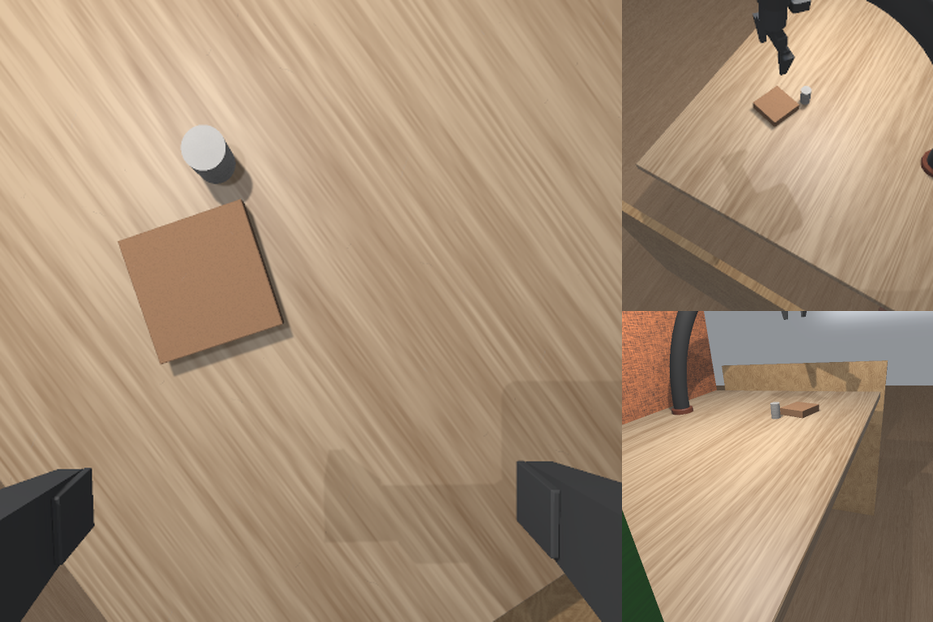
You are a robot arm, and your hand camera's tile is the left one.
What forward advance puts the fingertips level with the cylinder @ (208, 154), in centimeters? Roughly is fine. I'd say 27 cm.
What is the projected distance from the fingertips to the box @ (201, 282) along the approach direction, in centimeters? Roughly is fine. About 30 cm along the axis.
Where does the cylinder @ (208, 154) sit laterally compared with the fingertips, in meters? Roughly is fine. 0.07 m left.
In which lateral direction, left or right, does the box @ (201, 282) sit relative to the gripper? Left!
